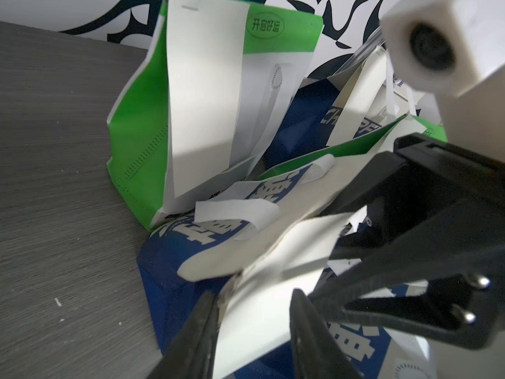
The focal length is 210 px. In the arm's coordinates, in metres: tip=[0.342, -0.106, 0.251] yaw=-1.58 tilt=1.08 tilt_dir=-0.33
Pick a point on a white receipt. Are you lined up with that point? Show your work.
White receipt: pixel (295, 246)
Where the gripper would land if it went straight down: (159, 309)
Error right in the picture: about 0.028 m
Error up in the picture: about 0.027 m
Picture right, in the arm's axes = (cos(yaw), sin(yaw)) = (cos(-1.58), sin(-1.58)) = (-0.009, -1.000)
Picture up, in the arm's axes = (-sin(yaw), cos(yaw)) = (1.000, -0.009)
Move = error right * picture right + error up * picture up = 0.028 * (-0.009, -1.000) + 0.027 * (1.000, -0.009) = (0.027, -0.028) m
Goal = tip + move = (0.342, -0.106) + (0.027, -0.028) = (0.369, -0.134) m
Length of the move = sqrt(0.027^2 + (-0.028)^2) = 0.039 m
Lined up (within 0.02 m)? 0.039 >= 0.02, so no
